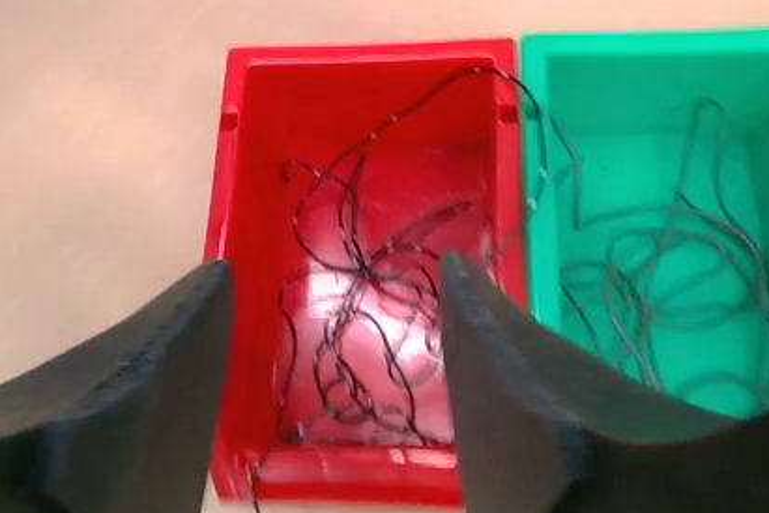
To be in the horizontal centre of the wrist-camera image, the green rectangular bin at (676, 49) would need to be nudged to the left.
The green rectangular bin at (676, 49), as compared with the red rectangular bin at (358, 62), is found further to the right in the image.
